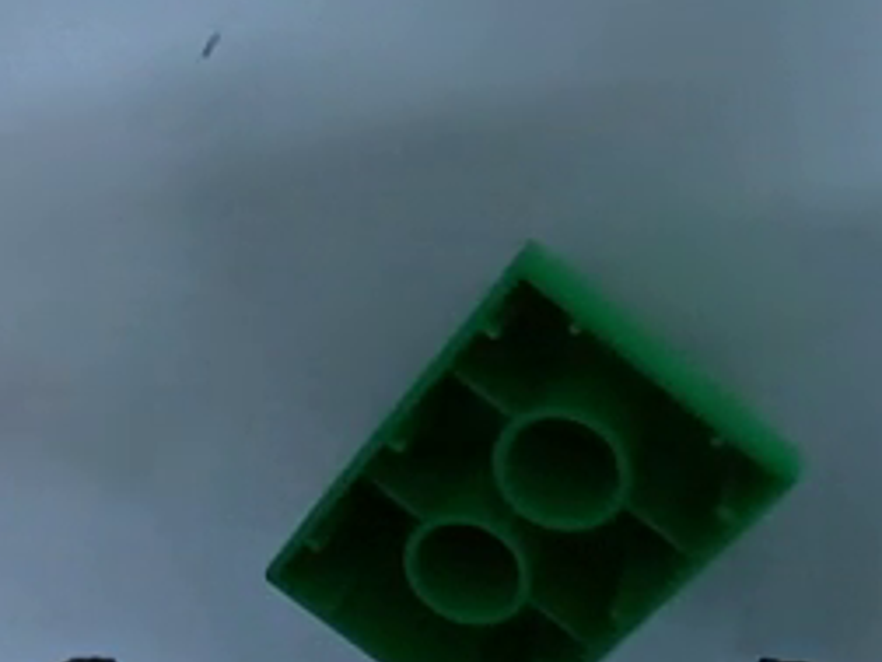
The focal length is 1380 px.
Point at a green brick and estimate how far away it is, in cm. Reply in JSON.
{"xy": [533, 495], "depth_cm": 12.8}
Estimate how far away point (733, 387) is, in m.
0.14
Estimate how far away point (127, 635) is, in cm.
18.4
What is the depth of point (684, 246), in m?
0.13
